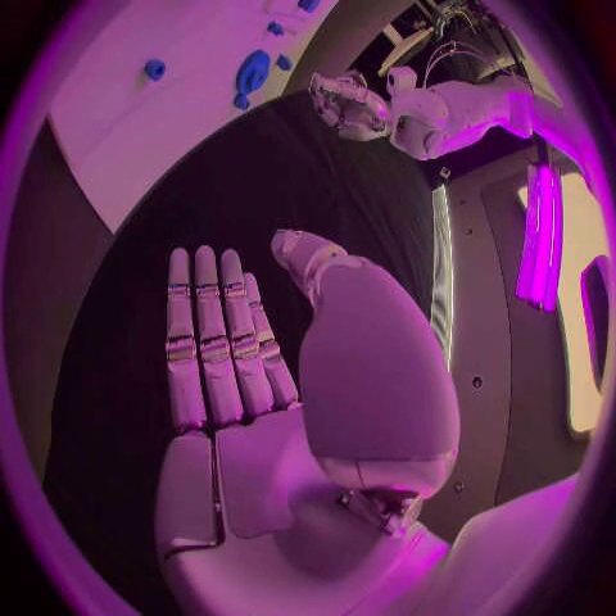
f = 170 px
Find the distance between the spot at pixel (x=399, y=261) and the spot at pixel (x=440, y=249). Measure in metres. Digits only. 1.167
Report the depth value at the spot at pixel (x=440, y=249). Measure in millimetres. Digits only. 1718
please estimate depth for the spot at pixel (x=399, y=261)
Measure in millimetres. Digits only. 1167
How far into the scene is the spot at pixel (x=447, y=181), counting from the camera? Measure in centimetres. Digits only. 178.3
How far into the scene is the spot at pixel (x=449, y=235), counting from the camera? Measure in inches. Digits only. 65.4
